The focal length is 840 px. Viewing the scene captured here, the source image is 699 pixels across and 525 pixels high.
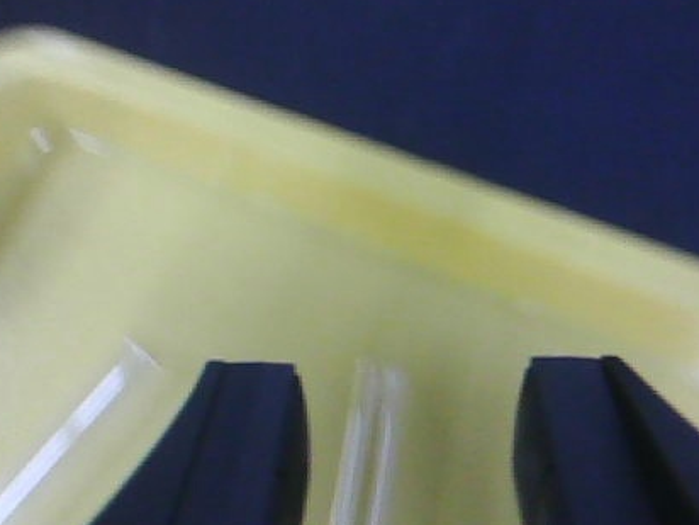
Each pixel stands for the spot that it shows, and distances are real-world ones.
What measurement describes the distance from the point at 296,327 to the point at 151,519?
0.722 ft

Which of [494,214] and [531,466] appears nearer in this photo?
[531,466]

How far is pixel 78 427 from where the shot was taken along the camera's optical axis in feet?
0.98

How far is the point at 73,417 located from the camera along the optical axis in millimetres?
301

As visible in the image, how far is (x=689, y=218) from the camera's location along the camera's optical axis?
291 millimetres

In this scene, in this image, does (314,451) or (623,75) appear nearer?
(314,451)

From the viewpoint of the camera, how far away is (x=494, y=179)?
0.31 m

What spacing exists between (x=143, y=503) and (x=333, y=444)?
0.21m

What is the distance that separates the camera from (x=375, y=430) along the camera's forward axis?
0.936 feet

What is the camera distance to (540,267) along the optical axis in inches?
10.52

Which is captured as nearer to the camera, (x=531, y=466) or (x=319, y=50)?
(x=531, y=466)

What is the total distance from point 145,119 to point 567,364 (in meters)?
0.24

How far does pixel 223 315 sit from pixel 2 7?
0.597ft

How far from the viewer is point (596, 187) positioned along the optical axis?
0.30 meters

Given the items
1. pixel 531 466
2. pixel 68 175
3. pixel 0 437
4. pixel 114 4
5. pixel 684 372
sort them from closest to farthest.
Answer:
pixel 531 466
pixel 684 372
pixel 0 437
pixel 68 175
pixel 114 4

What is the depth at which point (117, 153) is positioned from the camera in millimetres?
329

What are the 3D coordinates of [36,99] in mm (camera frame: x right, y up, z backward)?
(-117, 61, -321)

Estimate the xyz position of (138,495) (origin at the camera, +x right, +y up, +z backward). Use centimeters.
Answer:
(-2.0, -2.2, -8.4)

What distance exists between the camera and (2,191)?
1.065 feet

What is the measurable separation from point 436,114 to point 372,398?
111 mm

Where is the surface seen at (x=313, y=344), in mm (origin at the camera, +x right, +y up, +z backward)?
(-13, -28, -298)

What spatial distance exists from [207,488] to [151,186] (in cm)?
25.4

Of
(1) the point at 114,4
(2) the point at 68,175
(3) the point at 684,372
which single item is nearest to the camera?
(3) the point at 684,372
